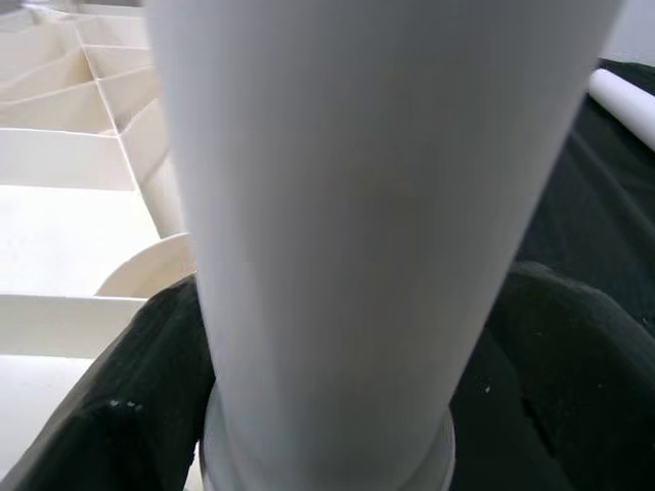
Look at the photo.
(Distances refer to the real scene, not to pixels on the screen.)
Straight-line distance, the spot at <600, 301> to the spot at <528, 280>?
0.5 inches
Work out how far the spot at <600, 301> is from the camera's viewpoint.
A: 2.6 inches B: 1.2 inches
A
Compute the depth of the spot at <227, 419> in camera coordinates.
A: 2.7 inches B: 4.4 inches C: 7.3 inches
A
